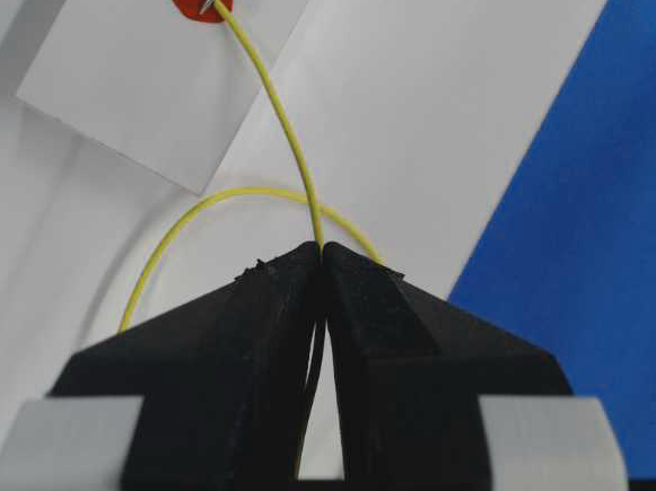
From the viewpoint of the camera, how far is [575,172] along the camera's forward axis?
0.249 meters

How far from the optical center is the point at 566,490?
0.207ft

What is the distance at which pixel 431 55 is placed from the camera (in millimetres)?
225

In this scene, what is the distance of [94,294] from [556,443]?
0.169 metres

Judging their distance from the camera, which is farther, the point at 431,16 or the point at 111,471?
the point at 431,16

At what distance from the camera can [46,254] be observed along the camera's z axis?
20.4 cm

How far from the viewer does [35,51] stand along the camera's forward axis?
0.196 meters

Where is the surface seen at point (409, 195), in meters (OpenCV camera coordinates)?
(0.026, -0.016, 0.231)

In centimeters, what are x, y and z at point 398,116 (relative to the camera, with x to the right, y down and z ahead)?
(2.2, -4.1, 22.6)

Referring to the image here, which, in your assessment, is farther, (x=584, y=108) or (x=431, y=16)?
(x=584, y=108)

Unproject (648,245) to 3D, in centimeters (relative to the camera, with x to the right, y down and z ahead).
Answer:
(11.5, 0.0, 25.9)

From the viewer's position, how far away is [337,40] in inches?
8.59

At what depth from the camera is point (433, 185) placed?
23.2cm

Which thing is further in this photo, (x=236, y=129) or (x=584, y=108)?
(x=584, y=108)

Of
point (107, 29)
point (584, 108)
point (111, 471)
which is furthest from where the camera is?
point (584, 108)

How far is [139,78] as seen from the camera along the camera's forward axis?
187mm

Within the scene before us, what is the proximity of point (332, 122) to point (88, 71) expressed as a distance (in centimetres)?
7.4

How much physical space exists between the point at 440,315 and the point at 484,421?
3.3 centimetres

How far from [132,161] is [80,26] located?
0.133ft

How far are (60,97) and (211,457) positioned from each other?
145 millimetres

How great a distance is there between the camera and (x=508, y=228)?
0.246m

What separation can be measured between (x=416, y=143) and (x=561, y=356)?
95 mm

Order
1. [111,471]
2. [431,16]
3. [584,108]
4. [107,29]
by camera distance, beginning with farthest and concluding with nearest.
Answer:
1. [584,108]
2. [431,16]
3. [107,29]
4. [111,471]
